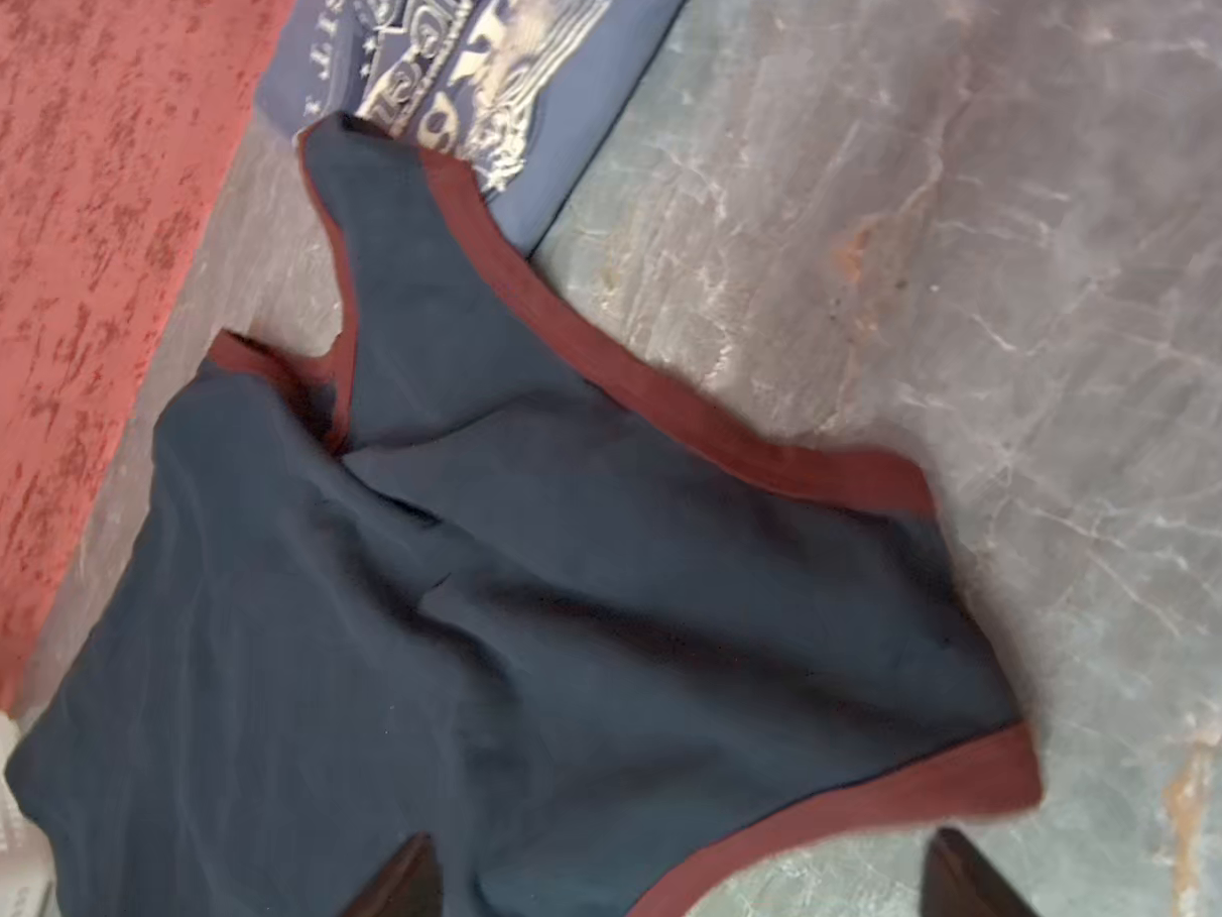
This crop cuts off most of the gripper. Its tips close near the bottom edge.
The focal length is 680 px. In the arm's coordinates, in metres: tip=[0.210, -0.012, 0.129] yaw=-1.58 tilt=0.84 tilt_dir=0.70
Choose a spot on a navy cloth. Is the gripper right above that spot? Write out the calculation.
Navy cloth: pixel (486, 627)
Spot straight below the gripper: (907, 725)
Gap right in the picture ≈ -0.159 m
Gap up in the picture ≈ 0.021 m
Picture right, in the arm's axes = (cos(yaw), sin(yaw)) = (cos(-1.58), sin(-1.58)) = (-0.009, -1.000)
Picture up, in the arm's axes = (-sin(yaw), cos(yaw)) = (1.000, -0.009)
Move = gap right × picture right + gap up × picture up = -0.159 × (-0.009, -1.000) + 0.021 × (1.000, -0.009) = (0.022, 0.159) m
New position = tip + move = (0.210, -0.012) + (0.022, 0.159) = (0.232, 0.147) m
Length of the move = √(0.022² + 0.159²) = 0.161 m
Lined up (within 0.02 m)? 0.161 ≥ 0.02, so no
